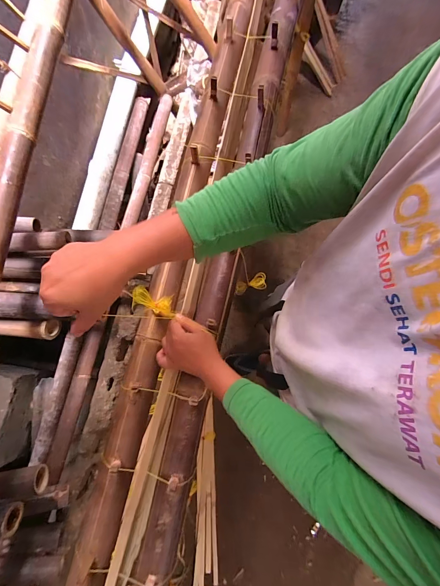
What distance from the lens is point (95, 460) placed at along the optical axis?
112.8 cm

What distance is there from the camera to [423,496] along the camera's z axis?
215 millimetres

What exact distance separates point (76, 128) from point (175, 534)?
5.138ft

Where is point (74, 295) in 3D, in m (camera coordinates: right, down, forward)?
(-0.165, 0.004, 0.312)

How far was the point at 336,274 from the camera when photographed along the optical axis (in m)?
0.348

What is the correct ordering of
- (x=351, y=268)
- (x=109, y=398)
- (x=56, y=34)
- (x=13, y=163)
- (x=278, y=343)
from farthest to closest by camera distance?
(x=109, y=398)
(x=56, y=34)
(x=13, y=163)
(x=278, y=343)
(x=351, y=268)

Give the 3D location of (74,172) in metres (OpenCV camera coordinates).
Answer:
(-0.705, -0.580, 1.341)

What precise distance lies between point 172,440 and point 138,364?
0.529 ft

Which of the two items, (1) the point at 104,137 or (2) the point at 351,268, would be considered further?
(1) the point at 104,137

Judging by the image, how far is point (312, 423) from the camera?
1.345ft

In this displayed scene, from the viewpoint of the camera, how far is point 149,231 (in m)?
0.333

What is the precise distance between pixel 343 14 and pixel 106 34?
1.706m

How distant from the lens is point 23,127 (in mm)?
673

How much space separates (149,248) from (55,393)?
102.9cm

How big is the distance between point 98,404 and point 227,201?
1.066 m

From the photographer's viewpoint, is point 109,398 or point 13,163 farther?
point 109,398

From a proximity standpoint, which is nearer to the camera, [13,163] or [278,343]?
[278,343]

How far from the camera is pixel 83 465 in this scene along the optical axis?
1109 millimetres

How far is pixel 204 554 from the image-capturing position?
1238 mm

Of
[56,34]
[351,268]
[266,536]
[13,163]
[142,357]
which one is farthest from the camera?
[266,536]

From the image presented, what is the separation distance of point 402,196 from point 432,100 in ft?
0.214

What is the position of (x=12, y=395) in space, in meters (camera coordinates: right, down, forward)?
(-1.081, 0.535, 1.422)

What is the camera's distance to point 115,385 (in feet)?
3.738
